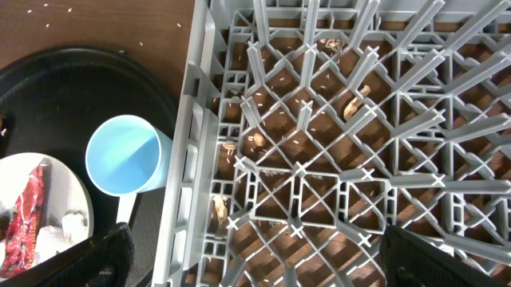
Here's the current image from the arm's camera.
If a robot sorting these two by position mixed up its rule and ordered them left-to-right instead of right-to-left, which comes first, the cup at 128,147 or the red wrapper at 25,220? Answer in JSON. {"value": "the red wrapper"}
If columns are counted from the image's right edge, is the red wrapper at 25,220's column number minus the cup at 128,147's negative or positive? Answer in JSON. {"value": "positive"}
